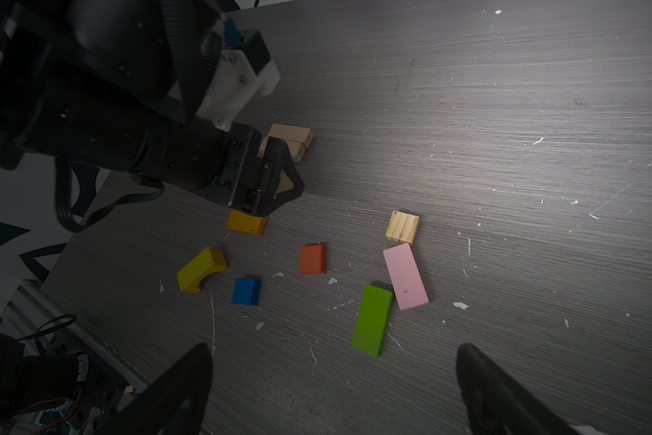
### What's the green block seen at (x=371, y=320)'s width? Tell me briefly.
About 30 millimetres across.

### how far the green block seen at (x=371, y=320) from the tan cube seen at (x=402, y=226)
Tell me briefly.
It comes to 97 millimetres.

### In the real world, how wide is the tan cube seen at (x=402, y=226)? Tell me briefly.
Around 30 millimetres, I'd say.

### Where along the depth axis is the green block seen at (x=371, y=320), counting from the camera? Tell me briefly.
The depth is 255 millimetres.

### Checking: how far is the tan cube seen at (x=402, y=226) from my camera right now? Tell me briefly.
Its depth is about 279 millimetres.

